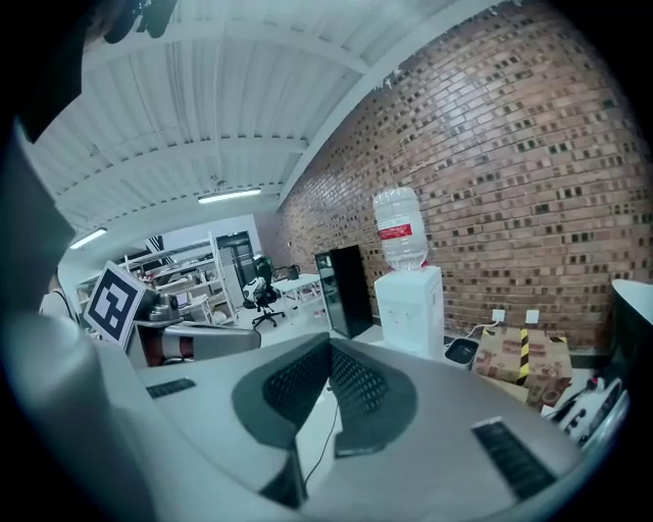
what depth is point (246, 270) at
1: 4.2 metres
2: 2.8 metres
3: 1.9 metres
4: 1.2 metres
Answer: 1
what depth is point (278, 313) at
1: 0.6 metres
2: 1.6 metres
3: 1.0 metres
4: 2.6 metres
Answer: 4
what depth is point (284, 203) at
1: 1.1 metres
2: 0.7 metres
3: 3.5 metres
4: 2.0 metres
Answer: 3
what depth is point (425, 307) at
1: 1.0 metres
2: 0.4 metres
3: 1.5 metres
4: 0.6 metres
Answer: 4
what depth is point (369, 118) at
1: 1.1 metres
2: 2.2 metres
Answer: 1
